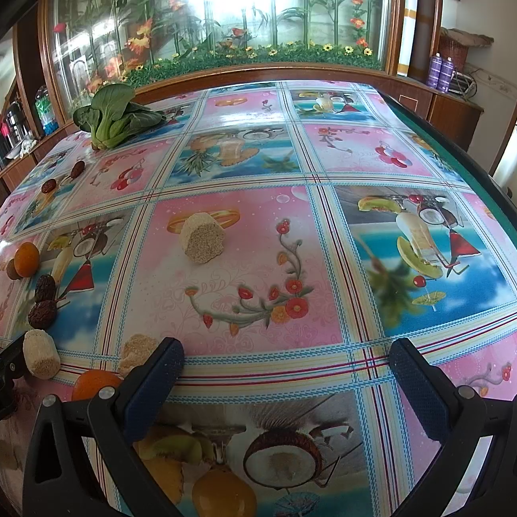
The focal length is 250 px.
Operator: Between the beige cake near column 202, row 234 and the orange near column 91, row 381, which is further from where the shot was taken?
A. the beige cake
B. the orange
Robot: A
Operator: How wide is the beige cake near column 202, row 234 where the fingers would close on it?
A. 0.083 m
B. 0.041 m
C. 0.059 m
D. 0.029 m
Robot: D
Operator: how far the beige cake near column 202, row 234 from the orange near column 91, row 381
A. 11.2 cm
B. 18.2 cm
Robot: A
